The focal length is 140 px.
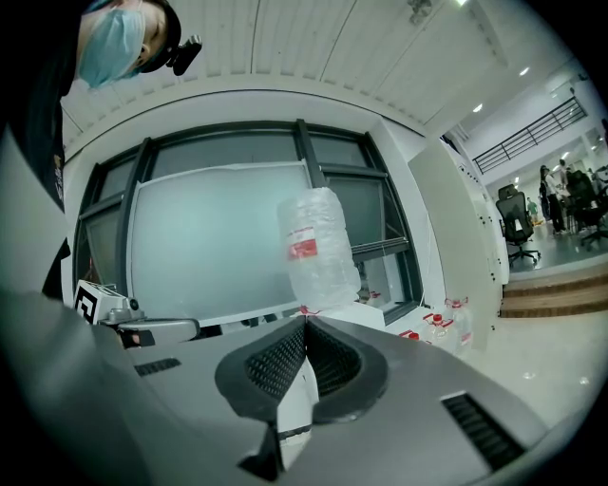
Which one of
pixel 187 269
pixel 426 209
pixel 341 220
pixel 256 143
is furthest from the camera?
pixel 256 143

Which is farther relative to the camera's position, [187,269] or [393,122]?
[393,122]

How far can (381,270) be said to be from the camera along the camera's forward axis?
1561 mm

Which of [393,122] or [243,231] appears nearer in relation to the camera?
[243,231]

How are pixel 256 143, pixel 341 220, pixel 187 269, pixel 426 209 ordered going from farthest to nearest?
pixel 256 143 > pixel 426 209 > pixel 187 269 > pixel 341 220

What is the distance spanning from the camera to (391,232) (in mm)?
1439

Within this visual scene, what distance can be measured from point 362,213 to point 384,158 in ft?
2.65

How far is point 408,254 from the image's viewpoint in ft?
4.41

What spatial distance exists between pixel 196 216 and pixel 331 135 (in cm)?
172.2

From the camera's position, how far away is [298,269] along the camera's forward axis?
479 millimetres

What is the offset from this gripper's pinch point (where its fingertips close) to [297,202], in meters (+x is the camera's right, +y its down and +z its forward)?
(-0.022, -0.201, 0.409)

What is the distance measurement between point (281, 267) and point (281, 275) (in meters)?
0.06

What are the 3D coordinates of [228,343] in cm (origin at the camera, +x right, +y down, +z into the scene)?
(-4.1, 5.3, 6.2)

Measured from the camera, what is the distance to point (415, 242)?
4.118 feet

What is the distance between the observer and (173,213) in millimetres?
908

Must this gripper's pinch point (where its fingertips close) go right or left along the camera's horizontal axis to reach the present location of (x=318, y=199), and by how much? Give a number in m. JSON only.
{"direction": "right", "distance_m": 0.054}

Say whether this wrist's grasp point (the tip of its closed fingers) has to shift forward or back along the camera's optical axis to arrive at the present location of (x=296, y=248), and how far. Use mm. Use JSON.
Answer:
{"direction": "forward", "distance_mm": 388}

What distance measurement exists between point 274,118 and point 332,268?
167.0 centimetres

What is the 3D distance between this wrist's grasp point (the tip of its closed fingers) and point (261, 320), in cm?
106.0

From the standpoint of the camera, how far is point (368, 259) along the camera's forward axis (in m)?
1.14

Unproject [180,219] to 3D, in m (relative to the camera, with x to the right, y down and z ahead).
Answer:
(-0.985, -0.183, 0.917)

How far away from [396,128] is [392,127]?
96mm

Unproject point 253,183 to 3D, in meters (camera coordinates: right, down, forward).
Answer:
(-0.441, -0.498, 1.115)

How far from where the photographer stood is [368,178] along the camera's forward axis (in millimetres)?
1414

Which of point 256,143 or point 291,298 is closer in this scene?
point 291,298

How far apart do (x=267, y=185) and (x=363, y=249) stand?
3.166 feet

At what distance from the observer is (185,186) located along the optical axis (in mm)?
969
